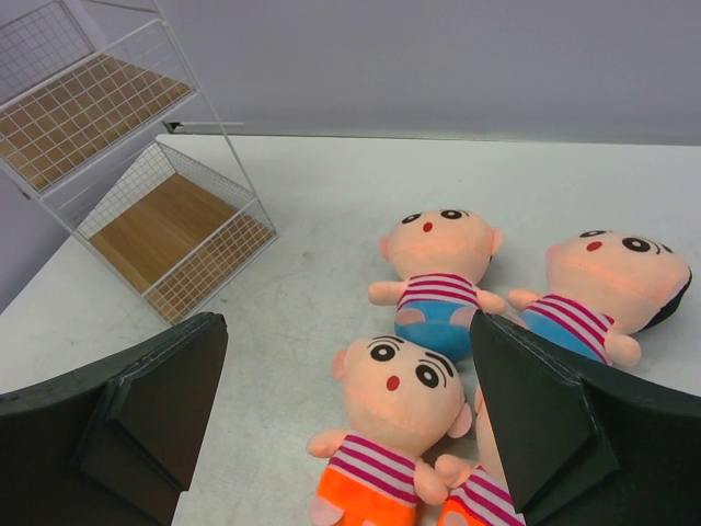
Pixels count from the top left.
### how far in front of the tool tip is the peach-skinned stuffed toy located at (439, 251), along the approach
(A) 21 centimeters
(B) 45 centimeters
(A) 21 centimeters

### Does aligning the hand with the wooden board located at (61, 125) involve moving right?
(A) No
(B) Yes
(A) No

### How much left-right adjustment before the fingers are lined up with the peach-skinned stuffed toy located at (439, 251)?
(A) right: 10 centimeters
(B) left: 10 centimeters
(A) right: 10 centimeters

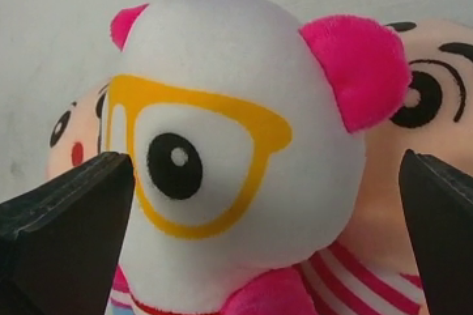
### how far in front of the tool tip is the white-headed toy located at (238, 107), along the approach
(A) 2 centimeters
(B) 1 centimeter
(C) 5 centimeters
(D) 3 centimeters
(B) 1 centimeter

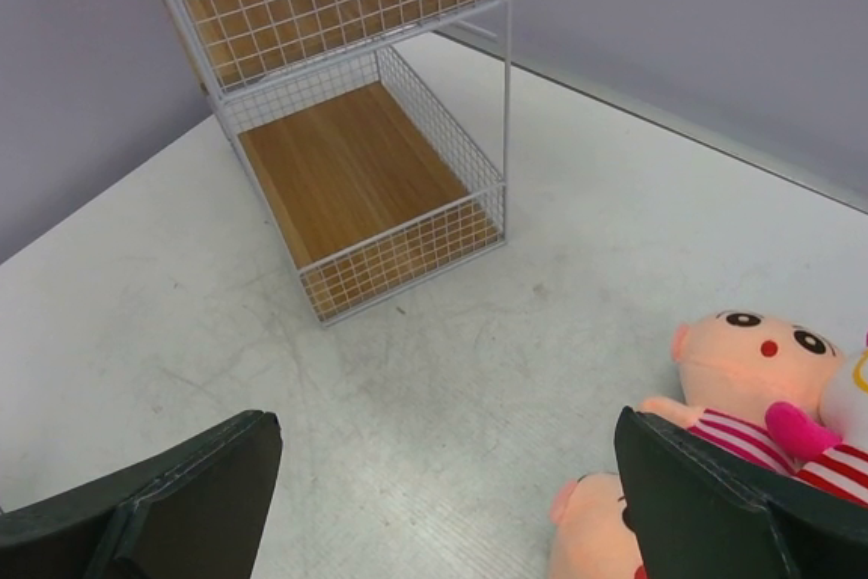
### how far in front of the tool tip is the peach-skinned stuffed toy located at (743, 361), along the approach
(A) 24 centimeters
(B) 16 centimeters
(B) 16 centimeters

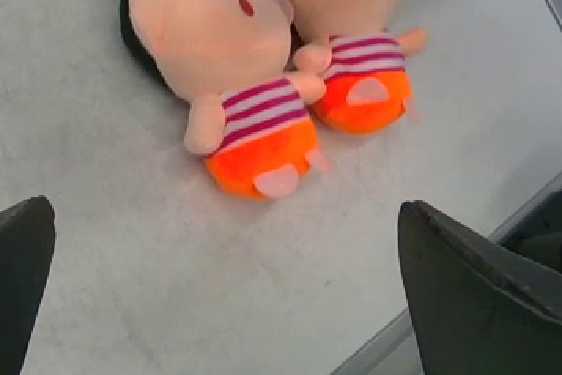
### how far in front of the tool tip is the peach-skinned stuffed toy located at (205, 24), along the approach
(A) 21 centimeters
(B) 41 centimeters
(A) 21 centimeters

